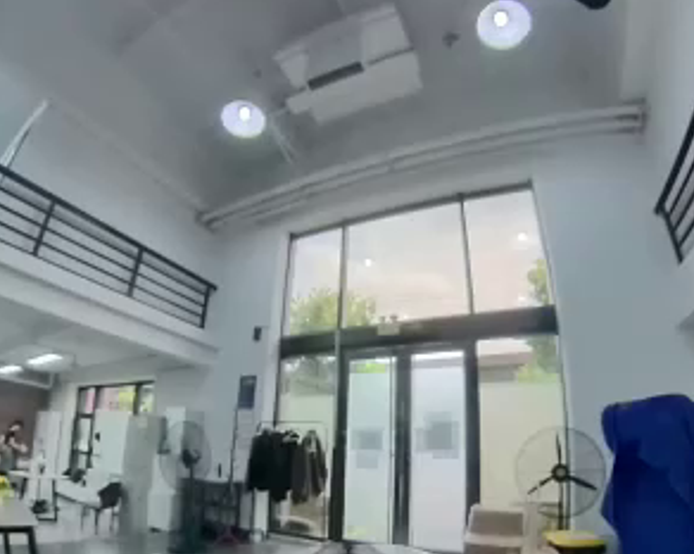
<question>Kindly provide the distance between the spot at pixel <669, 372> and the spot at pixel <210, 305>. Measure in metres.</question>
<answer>5.797</answer>
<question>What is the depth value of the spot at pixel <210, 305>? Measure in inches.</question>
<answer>211.3</answer>
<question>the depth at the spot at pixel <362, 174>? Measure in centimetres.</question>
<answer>484.6</answer>
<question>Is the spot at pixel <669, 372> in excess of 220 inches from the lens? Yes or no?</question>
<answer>no</answer>
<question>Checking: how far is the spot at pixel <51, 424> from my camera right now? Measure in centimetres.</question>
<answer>476.7</answer>
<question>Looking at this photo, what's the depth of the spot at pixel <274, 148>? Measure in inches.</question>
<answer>224.5</answer>
